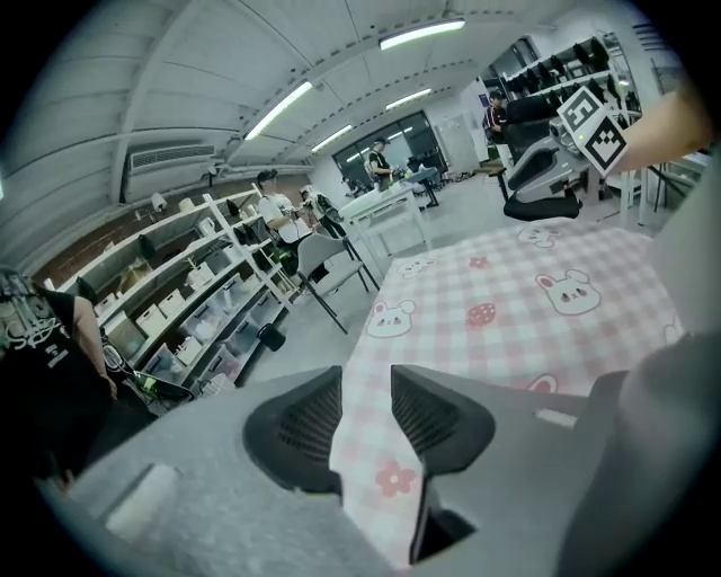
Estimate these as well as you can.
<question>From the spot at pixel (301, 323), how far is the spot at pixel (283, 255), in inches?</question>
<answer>35.0</answer>
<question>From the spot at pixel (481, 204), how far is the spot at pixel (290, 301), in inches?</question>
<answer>136.8</answer>
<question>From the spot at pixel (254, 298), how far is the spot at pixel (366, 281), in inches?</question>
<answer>59.0</answer>
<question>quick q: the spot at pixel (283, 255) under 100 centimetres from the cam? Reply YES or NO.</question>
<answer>NO.</answer>
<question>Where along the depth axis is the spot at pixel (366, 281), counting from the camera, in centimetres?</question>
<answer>209.4</answer>
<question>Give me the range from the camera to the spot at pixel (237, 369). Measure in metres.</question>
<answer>1.413</answer>
